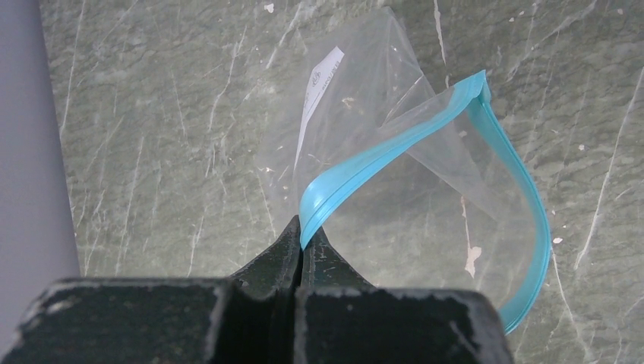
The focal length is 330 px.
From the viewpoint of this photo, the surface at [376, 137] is 35.2 cm away.
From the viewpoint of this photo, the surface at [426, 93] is 34.3 cm away.
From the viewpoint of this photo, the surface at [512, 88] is 32.8 cm away.
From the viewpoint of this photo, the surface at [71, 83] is 43.6 cm away.
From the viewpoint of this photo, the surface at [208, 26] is 39.2 cm away.
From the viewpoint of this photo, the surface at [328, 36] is 36.2 cm away.
